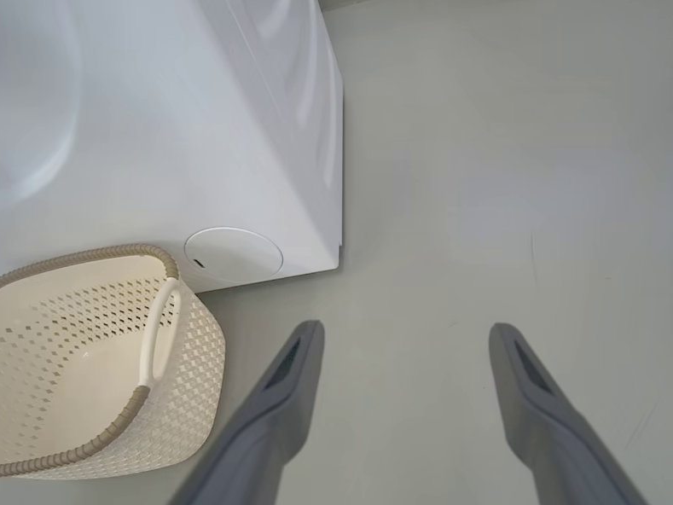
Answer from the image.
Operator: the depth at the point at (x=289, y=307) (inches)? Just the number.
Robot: 20.5
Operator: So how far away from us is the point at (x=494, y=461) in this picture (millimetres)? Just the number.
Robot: 350
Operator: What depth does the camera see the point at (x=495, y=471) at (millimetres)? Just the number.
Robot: 346
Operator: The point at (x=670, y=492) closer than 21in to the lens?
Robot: Yep.
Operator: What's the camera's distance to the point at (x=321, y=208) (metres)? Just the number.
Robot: 0.471
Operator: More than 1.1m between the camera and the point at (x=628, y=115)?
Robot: Nope.
